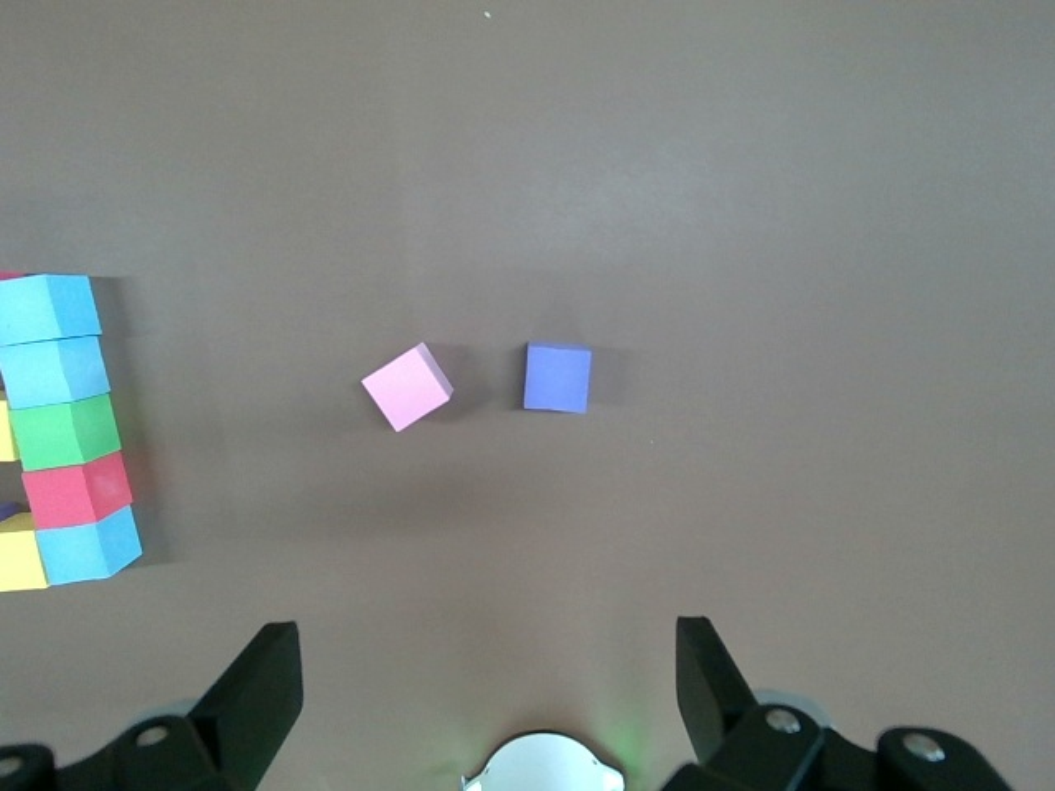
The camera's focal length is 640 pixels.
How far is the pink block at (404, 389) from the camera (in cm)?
60.4
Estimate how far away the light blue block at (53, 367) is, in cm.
60.9
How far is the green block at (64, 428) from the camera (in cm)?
61.9
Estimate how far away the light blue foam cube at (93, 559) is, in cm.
64.0
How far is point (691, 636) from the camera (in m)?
0.144
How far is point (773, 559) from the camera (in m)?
0.705
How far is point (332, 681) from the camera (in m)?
0.727
